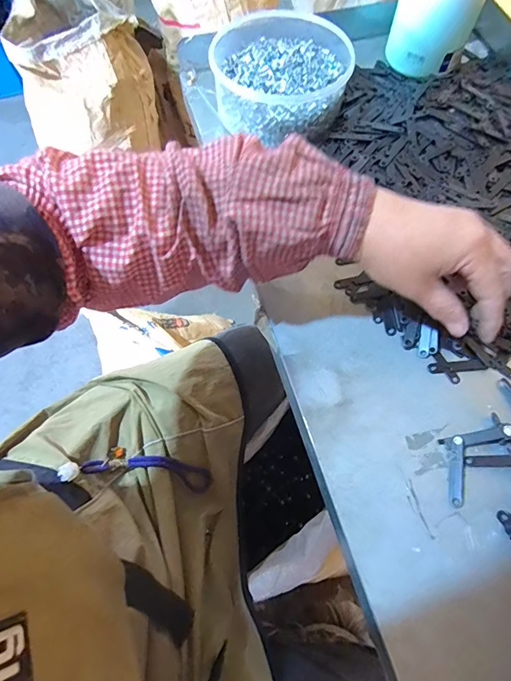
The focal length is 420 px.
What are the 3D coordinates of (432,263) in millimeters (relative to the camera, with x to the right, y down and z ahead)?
(117, -51, 275)

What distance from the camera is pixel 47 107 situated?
41.28 inches

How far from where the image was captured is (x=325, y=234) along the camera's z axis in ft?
0.902

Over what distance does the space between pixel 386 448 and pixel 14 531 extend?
0.824 ft

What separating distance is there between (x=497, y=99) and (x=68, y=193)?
1.574 ft

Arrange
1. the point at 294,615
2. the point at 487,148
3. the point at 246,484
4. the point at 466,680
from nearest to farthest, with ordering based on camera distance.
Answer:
the point at 466,680 → the point at 487,148 → the point at 246,484 → the point at 294,615

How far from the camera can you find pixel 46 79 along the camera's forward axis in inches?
38.28

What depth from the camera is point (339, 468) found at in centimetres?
31.8

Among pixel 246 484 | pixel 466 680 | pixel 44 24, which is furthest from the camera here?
pixel 44 24

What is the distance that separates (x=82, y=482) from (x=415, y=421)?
33.0 cm

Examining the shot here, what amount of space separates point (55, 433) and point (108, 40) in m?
0.930

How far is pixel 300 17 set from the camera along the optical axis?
485mm

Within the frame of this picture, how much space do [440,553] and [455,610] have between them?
3.5cm

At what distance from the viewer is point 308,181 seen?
264 mm

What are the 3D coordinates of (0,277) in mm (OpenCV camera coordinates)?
(-138, -34, 224)

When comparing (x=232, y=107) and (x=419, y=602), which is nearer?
(x=419, y=602)

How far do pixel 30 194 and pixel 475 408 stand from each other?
14.32 inches

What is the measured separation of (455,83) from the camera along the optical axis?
0.490m

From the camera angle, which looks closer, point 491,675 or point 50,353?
point 491,675

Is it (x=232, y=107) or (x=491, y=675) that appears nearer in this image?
(x=491, y=675)

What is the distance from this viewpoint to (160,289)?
0.991ft

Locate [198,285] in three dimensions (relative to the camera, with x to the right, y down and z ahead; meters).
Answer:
(-0.046, -0.045, 0.336)

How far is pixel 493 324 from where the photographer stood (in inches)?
11.70
